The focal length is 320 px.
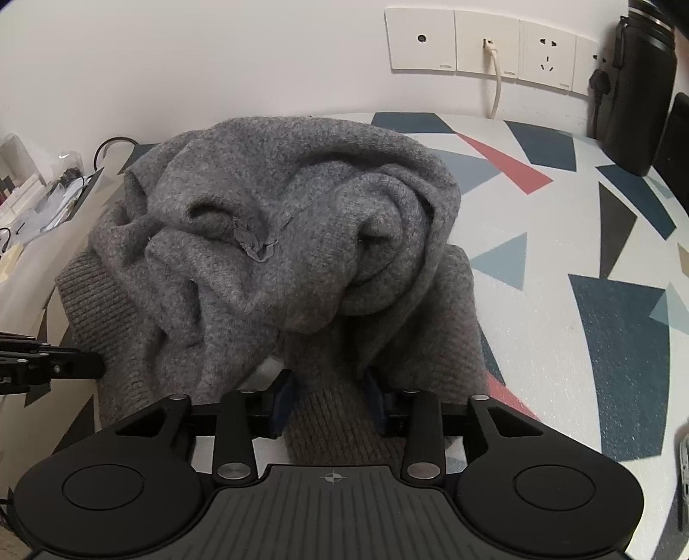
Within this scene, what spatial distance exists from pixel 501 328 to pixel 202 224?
0.621ft

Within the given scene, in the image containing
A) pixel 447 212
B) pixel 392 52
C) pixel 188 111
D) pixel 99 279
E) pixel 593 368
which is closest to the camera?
pixel 447 212

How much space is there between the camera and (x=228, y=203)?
142 mm

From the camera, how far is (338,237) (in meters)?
0.13

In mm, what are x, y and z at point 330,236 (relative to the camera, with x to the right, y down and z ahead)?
(0, -26, 129)

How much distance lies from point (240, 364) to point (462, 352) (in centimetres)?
10.9

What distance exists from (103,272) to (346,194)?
0.19 m

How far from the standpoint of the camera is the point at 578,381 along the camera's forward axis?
0.518 feet

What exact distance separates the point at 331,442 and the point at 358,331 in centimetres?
5.5

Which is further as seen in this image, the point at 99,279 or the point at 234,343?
the point at 99,279

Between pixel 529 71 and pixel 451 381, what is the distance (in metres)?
0.44

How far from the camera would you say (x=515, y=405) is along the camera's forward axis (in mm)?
161

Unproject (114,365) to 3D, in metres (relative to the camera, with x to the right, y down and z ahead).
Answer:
(-0.160, 0.048, 0.199)

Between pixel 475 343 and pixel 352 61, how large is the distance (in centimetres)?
41.3

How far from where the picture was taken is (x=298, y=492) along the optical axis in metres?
0.05

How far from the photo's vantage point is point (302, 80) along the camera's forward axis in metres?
0.39

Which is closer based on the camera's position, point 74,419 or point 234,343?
point 234,343

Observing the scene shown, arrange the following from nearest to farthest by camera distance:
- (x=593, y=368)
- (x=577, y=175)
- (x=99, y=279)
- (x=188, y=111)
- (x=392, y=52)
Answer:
(x=593, y=368) → (x=99, y=279) → (x=577, y=175) → (x=392, y=52) → (x=188, y=111)

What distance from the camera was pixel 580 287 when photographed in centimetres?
19.5

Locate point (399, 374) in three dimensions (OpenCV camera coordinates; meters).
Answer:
(0.033, 0.035, 0.146)

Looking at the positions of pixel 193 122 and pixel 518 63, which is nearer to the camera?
pixel 518 63

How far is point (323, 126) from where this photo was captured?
15.7 centimetres

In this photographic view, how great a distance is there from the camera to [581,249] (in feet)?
0.70
